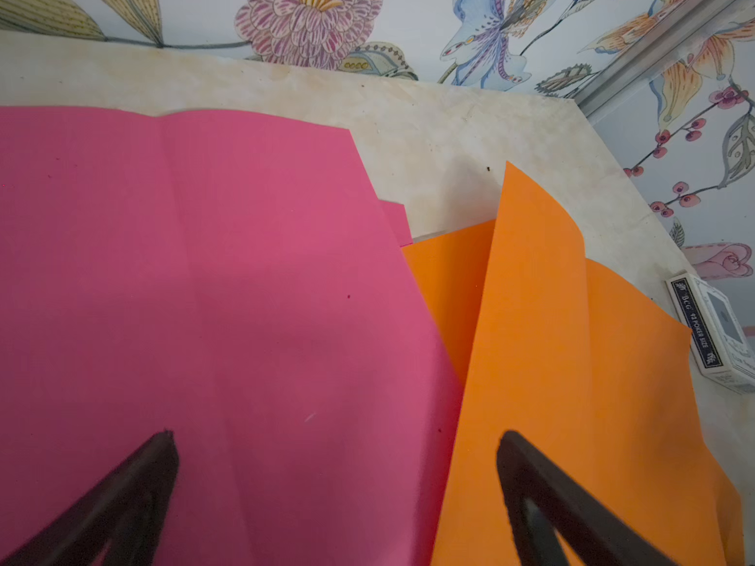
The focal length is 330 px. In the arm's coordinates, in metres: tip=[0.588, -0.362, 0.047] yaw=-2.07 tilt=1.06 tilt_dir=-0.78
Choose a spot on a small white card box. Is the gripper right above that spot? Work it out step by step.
Small white card box: at (716, 330)
Where the gripper would land: (307, 454)
Error right in the image ≈ 0.367 m
Error up in the image ≈ 0.092 m
Image right, in the arm's axes = (cos(yaw), sin(yaw)) = (cos(-2.07), sin(-2.07)) = (-0.479, -0.878)
Image up, in the arm's axes = (-sin(yaw), cos(yaw)) = (0.878, -0.479)
Move = error right × image right + error up × image up = 0.367 × (-0.479, -0.878) + 0.092 × (0.878, -0.479) = (-0.095, -0.366) m
Target = tip + move = (0.588, -0.362) + (-0.095, -0.366) = (0.493, -0.728) m
Distance to move = √((-0.095)² + (-0.366)²) = 0.378 m
Lined up (within 0.02 m)? 0.378 ≥ 0.02, so no
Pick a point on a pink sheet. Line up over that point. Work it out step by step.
Pink sheet: at (126, 286)
Where the gripper would land: (307, 454)
Error right in the image ≈ -0.068 m
Error up in the image ≈ 0.048 m
Image right, in the arm's axes = (cos(yaw), sin(yaw)) = (cos(-2.07), sin(-2.07)) = (-0.479, -0.878)
Image up, in the arm's axes = (-sin(yaw), cos(yaw)) = (0.878, -0.479)
Move = error right × image right + error up × image up = -0.068 × (-0.479, -0.878) + 0.048 × (0.878, -0.479) = (0.075, 0.037) m
Target = tip + move = (0.588, -0.362) + (0.075, 0.037) = (0.663, -0.325) m
Distance to move = √(0.075² + 0.037²) = 0.084 m
Lined up already (within 0.02 m)? 0.084 ≥ 0.02, so no
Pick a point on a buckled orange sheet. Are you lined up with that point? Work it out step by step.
Buckled orange sheet: at (557, 360)
Where the gripper would land: (307, 454)
Error right in the image ≈ 0.134 m
Error up in the image ≈ 0.042 m
Image right, in the arm's axes = (cos(yaw), sin(yaw)) = (cos(-2.07), sin(-2.07)) = (-0.479, -0.878)
Image up, in the arm's axes = (-sin(yaw), cos(yaw)) = (0.878, -0.479)
Move = error right × image right + error up × image up = 0.134 × (-0.479, -0.878) + 0.042 × (0.878, -0.479) = (-0.027, -0.138) m
Target = tip + move = (0.588, -0.362) + (-0.027, -0.138) = (0.561, -0.500) m
Distance to move = √((-0.027)² + (-0.138)²) = 0.141 m
Lined up (within 0.02 m)? 0.141 ≥ 0.02, so no
